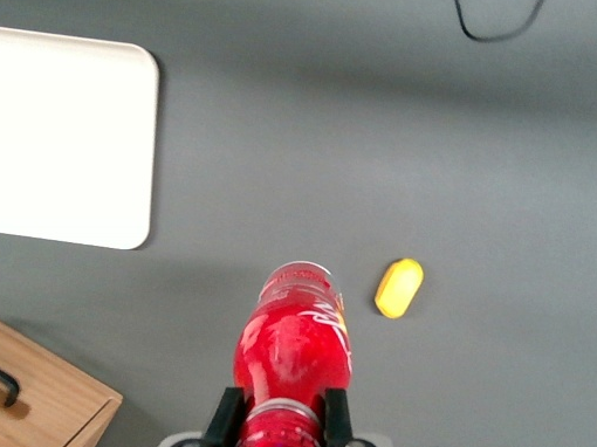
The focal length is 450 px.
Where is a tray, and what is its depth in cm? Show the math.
Pixel: (32, 131)
Opposite edges: (23, 235), (50, 34)
Apparent size = sqrt((50 - 23)**2 + (235 - 34)**2) = 203 px
Physical size ~ 27.1 cm
Depth = focal length * physical size / apparent size = 450 * 27.1 / 203 = 60.1 cm
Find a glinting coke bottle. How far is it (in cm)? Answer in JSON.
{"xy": [292, 342], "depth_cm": 17.0}
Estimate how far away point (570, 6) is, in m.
0.553
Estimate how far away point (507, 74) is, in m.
0.571
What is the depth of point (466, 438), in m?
0.678
